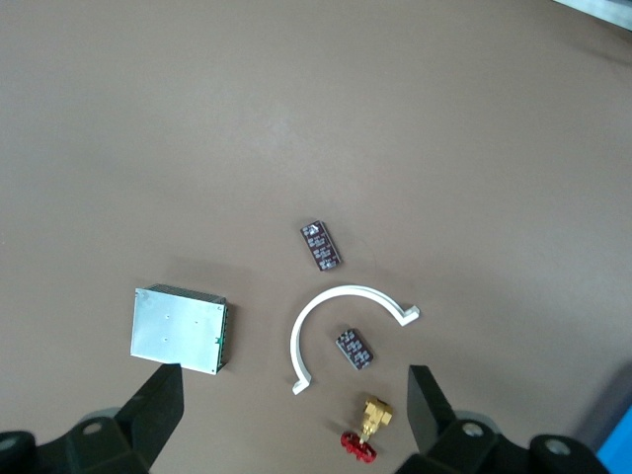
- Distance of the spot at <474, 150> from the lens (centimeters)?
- 48 centimeters.
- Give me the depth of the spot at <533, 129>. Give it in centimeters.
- 46 centimeters.
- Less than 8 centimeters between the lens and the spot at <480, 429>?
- No.
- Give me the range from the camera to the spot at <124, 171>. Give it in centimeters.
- 55 centimeters.
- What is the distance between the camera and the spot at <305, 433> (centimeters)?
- 54 centimeters.
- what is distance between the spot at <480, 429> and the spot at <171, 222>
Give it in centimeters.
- 52 centimeters.
